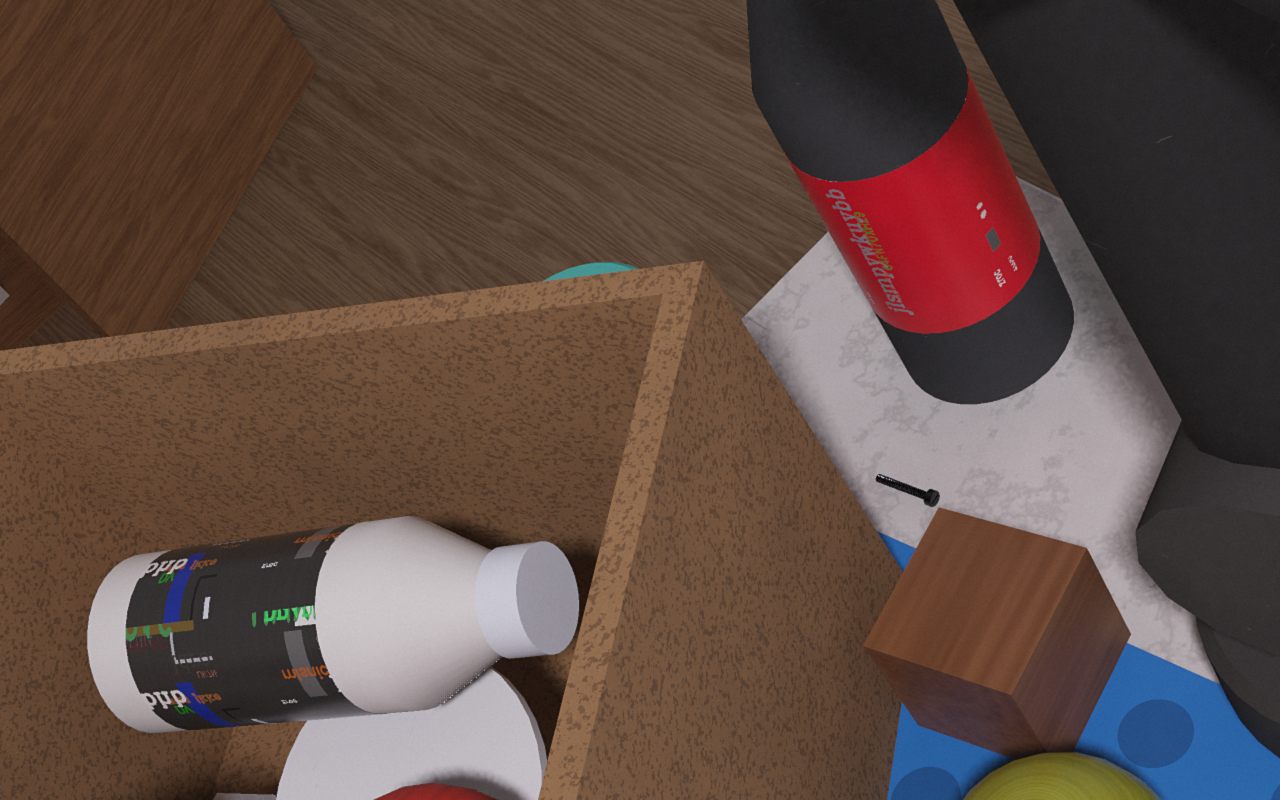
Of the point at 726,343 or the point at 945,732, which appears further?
the point at 945,732

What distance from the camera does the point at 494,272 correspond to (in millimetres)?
1986

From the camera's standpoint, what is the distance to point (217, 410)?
0.641 meters

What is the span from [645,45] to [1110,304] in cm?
142.7

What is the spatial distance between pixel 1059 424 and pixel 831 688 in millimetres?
141

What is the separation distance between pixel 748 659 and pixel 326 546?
0.120 m

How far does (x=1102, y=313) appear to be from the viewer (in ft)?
2.313

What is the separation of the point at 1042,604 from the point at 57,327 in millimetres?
1804

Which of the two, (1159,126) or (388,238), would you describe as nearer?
(1159,126)

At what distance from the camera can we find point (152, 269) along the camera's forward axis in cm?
212.8

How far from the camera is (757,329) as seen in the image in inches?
30.24

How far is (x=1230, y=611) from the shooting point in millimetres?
531

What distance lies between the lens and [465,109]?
2153 millimetres

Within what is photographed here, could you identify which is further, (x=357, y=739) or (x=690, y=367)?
(x=357, y=739)

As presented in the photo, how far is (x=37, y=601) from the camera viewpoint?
0.674 metres

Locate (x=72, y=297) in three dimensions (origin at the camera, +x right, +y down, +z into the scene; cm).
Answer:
(-54.7, -9.9, 204.5)

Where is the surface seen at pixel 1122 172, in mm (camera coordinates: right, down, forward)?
(96, -45, 420)
